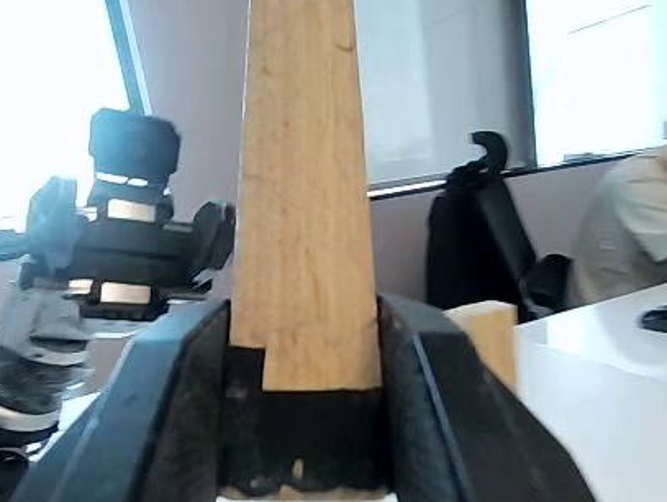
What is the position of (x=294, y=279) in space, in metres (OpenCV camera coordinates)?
(-0.007, 0.005, 0.093)

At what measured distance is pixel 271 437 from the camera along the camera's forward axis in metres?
0.08

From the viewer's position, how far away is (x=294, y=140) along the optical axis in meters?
0.10

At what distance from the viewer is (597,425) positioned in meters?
0.52

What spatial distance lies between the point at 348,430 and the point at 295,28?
0.09 m

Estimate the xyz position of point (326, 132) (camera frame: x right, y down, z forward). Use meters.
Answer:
(-0.001, -0.025, 0.105)

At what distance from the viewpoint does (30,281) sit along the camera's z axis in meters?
0.28

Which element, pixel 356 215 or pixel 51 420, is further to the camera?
pixel 51 420

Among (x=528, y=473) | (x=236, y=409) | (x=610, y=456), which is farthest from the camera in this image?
(x=610, y=456)

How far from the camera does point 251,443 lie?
8.1 cm

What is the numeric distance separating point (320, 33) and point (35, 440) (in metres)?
0.38

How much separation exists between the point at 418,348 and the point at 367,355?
19mm

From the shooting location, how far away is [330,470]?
81 millimetres

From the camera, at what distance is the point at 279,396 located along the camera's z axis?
83 millimetres

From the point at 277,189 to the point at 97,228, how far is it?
170 mm

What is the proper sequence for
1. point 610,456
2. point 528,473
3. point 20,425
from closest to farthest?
1. point 528,473
2. point 20,425
3. point 610,456

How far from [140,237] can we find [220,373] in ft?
0.59

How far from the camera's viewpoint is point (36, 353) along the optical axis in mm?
316

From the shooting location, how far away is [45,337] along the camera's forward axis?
0.31 meters

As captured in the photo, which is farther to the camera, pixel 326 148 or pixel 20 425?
pixel 20 425

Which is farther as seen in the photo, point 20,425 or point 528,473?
point 20,425

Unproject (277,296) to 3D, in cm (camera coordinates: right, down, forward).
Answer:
(-1.0, 0.8, 9.1)

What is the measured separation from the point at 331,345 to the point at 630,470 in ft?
1.59
